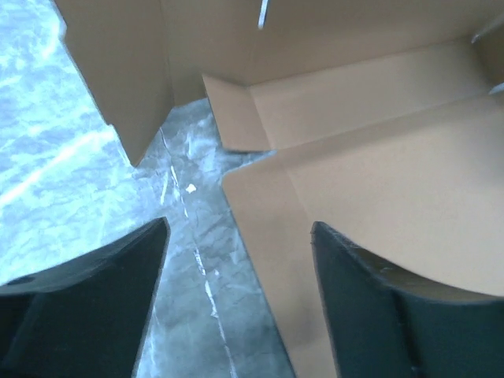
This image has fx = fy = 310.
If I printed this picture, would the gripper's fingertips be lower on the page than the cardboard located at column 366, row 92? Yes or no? yes
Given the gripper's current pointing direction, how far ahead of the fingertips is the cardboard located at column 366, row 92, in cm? 16cm
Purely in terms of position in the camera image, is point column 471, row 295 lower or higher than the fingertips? lower
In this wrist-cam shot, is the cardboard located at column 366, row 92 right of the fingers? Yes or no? yes
